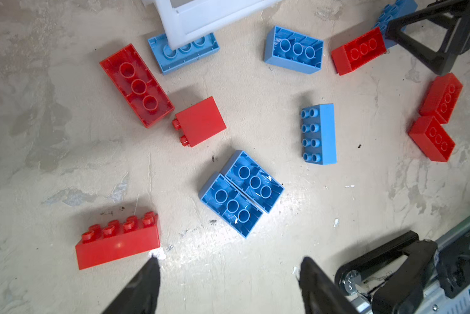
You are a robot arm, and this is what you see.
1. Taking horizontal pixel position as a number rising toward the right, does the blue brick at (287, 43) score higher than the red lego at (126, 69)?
yes
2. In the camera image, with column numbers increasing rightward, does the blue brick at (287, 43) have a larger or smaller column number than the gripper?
larger
